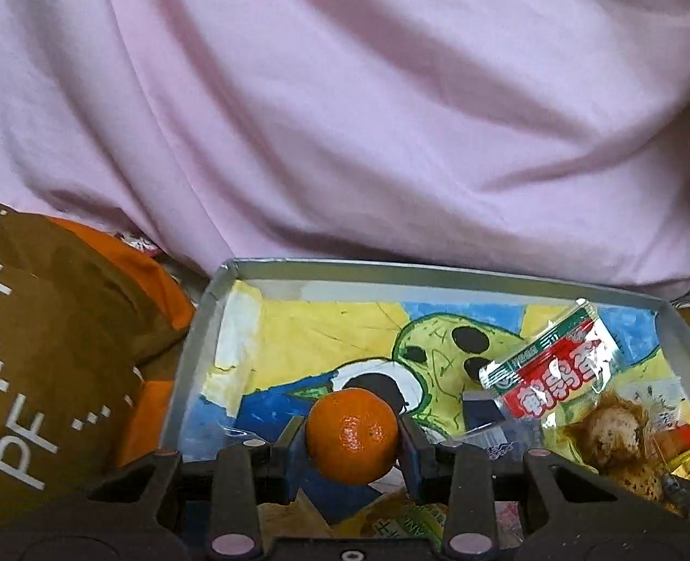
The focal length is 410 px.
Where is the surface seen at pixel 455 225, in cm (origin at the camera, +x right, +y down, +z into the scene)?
(6.8, -3.5, 24.5)

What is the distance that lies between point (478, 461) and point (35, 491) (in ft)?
0.520

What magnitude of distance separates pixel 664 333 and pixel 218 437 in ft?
1.089

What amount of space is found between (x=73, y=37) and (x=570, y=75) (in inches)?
12.95

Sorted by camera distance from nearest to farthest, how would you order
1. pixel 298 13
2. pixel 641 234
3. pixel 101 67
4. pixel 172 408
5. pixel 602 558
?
pixel 602 558
pixel 172 408
pixel 101 67
pixel 298 13
pixel 641 234

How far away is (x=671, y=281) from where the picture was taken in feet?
0.893

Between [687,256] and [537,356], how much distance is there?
259mm

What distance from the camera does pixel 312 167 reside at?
23.1 cm

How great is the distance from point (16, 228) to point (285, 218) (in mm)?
162

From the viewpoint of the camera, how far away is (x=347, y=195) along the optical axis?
238 mm

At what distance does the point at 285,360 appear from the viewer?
0.733 ft

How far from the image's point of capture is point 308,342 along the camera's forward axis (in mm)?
235

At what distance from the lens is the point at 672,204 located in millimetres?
277

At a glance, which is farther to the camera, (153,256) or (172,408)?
(153,256)

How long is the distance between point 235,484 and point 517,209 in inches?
9.60

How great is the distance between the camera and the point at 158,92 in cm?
21.3

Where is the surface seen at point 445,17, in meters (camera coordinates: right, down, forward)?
(0.063, -0.174, 0.218)

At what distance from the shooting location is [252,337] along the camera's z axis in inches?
9.05

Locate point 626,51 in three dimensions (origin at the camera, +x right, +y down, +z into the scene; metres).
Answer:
(0.227, -0.199, 0.235)

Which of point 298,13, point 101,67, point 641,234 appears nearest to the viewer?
point 101,67

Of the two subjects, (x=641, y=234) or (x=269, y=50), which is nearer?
(x=269, y=50)

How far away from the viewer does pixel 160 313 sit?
224 millimetres
